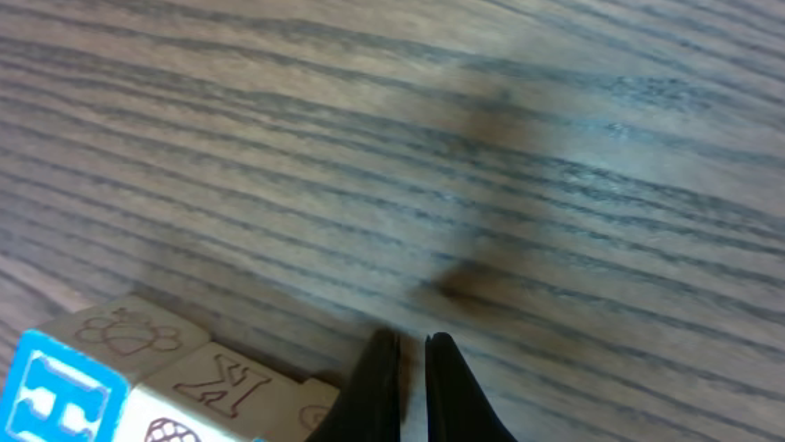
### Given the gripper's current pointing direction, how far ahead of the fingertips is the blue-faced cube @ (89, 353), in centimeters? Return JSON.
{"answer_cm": 0.6}

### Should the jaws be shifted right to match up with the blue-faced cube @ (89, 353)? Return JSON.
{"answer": false}

